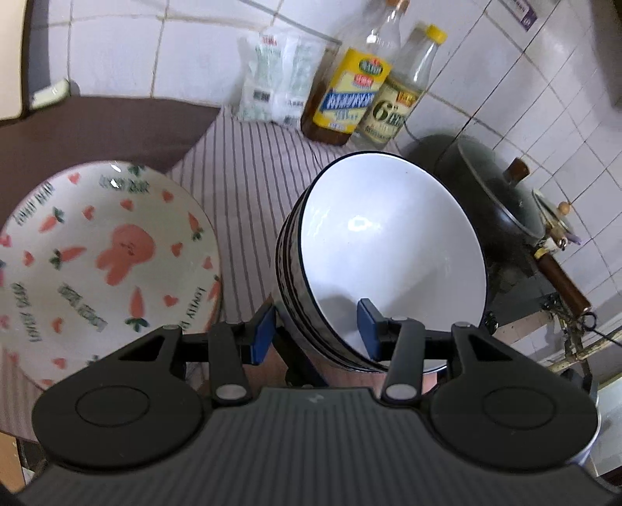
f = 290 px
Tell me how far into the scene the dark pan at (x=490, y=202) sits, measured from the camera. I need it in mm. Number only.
370
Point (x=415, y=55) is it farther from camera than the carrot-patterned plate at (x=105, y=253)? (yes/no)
yes
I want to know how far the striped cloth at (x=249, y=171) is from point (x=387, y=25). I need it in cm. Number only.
26.6
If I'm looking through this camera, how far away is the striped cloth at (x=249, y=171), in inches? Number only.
13.1
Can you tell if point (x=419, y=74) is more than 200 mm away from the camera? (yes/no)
yes
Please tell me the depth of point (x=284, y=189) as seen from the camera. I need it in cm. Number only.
33.6
